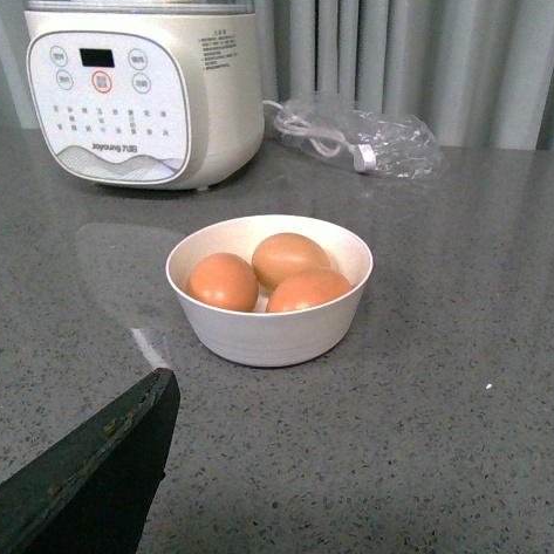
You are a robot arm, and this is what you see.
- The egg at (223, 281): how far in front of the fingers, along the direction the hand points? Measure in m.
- 0.148 m
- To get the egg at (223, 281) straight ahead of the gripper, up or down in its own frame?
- down
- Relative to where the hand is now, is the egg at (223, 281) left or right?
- left
